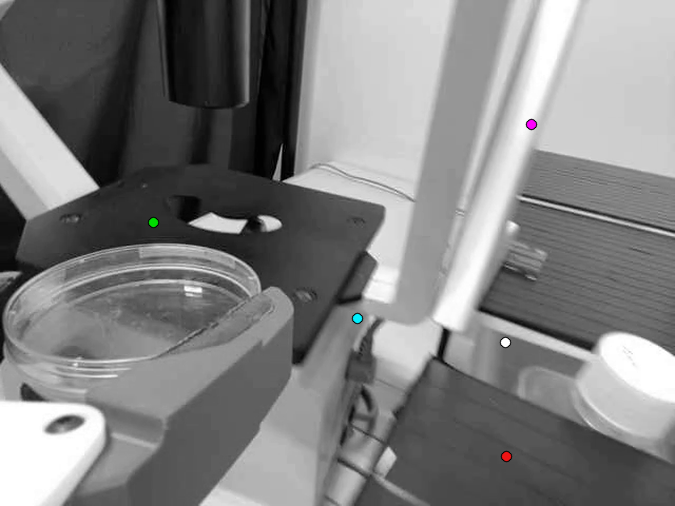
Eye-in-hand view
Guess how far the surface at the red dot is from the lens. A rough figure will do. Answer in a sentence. The camera is 19 cm from the surface at the red dot.
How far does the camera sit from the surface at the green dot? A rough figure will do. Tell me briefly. 30 cm or so.
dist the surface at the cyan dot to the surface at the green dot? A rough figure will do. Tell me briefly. Estimated: 14 cm.
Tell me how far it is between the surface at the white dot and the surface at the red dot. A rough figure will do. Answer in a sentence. I get 9 cm.
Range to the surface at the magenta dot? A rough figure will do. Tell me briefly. Estimated at 23 cm.
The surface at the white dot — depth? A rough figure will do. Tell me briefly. 27 cm or so.
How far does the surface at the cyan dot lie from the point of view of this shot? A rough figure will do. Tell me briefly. 30 cm, roughly.
